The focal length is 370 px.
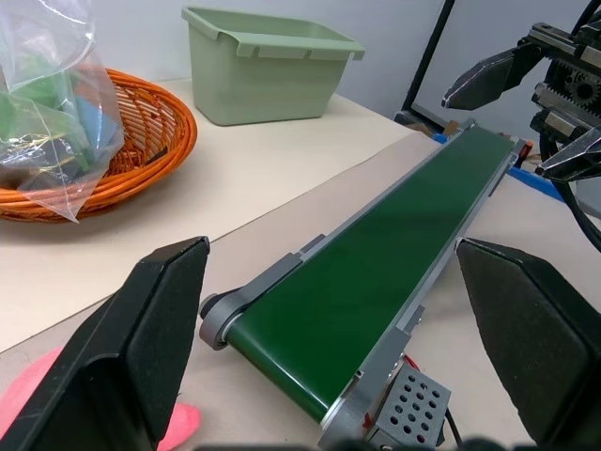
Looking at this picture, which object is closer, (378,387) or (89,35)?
(378,387)

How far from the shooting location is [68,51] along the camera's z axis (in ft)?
0.978

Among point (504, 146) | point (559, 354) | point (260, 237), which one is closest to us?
point (559, 354)

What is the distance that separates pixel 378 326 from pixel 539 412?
7.46 inches

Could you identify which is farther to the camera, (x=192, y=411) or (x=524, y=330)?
(x=192, y=411)

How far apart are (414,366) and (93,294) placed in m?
0.268

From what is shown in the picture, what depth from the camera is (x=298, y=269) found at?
276 millimetres

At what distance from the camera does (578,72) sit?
20.5 centimetres

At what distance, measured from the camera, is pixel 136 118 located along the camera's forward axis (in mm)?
454

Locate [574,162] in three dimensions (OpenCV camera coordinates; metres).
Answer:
(0.122, -0.029, 0.163)

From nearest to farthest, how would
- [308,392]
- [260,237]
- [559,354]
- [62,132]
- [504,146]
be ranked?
1. [559,354]
2. [308,392]
3. [62,132]
4. [260,237]
5. [504,146]

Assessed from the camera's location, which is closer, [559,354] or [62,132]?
[559,354]

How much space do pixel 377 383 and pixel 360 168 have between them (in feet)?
1.369

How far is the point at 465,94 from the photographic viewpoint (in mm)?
205

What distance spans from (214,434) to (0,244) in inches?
9.74

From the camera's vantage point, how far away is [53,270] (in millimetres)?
305

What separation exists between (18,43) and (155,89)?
17.8 cm

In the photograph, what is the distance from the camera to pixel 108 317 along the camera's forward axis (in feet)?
0.207

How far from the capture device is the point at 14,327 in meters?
0.261

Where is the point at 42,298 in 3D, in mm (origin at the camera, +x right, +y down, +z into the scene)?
(-200, 55, 284)

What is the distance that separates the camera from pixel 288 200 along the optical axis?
1.552ft

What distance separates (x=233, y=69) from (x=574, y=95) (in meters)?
0.422

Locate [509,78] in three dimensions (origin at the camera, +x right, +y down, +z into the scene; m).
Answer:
(0.122, -0.088, 0.214)
